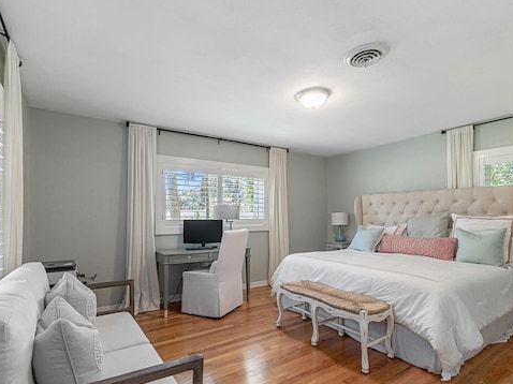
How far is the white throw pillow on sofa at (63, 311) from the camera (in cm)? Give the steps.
Edge pixels: (38, 325), (93, 323)
Physical size ~ 27.1 cm
Size in the image = sqrt((93 - 38)**2 + (325 - 323)**2) = 55 px
Focal length ~ 280 px
Distance = focal length * physical size / size in the image = 280 * 27.1 / 55 = 138.0 cm
